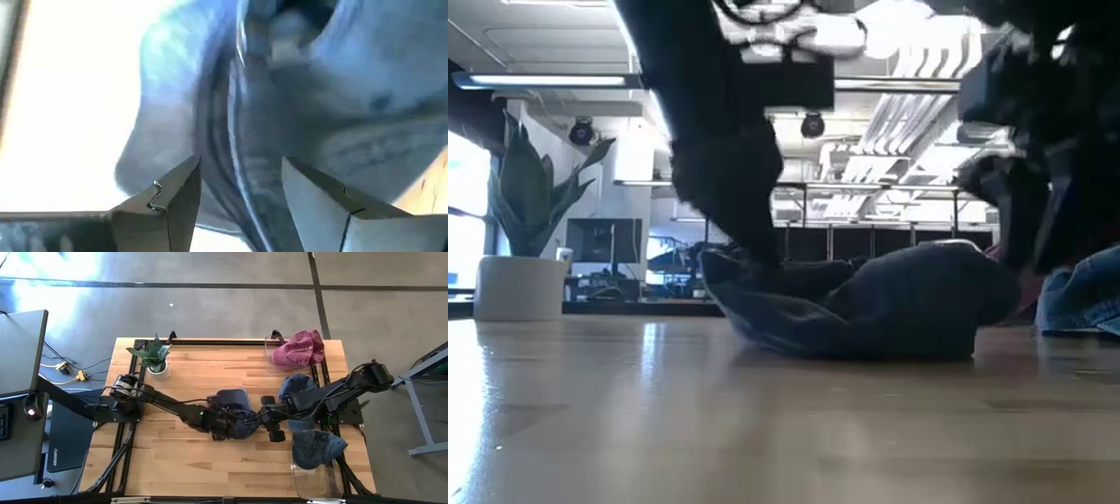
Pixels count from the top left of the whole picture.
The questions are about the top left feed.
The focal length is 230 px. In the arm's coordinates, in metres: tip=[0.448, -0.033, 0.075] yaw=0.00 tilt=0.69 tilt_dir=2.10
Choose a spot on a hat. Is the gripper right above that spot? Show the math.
Hat: pixel (241, 171)
Spot straight below the gripper: (274, 172)
Error right in the image ≈ -0.026 m
Error up in the image ≈ 0.001 m
Image right, in the arm's axes = (cos(yaw), sin(yaw)) = (cos(0.00), sin(0.00)) = (1.000, 0.000)
Image up, in the arm's axes = (-sin(yaw), cos(yaw)) = (0.000, 1.000)
Move = error right * image right + error up * image up = -0.026 * (1.000, 0.000) + 0.001 * (0.000, 1.000) = (-0.026, 0.001) m
Target = tip + move = (0.448, -0.033) + (-0.026, 0.001) = (0.422, -0.032) m
Distance to move = sqrt((-0.026)^2 + 0.001^2) = 0.026 m
Lined up (within 0.02 m)? 0.026 >= 0.02, so no
